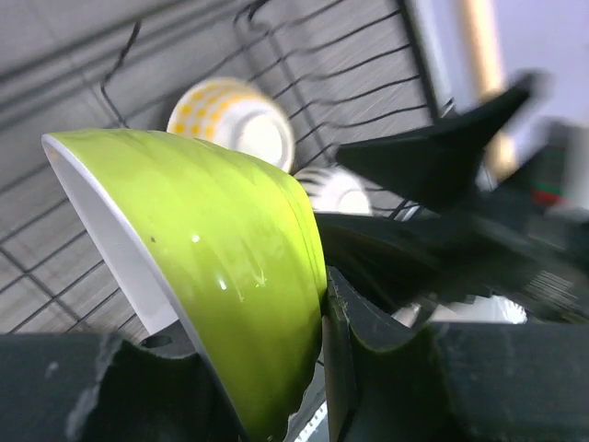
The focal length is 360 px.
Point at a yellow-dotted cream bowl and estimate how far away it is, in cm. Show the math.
Position in the image: (225, 112)
Endpoints: (180, 98), (293, 136)
Apparent span = sqrt((293 - 180)^2 + (136 - 98)^2) = 119 px
Real span: about 10.0 cm
Distance from the camera = focal length * real span / apparent span = 360 * 10.0 / 119 = 30.3 cm
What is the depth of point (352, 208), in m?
0.359
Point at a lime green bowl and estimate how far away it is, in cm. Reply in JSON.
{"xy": [203, 232], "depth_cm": 7.1}
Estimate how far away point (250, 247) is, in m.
0.078
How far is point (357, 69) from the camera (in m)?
0.463
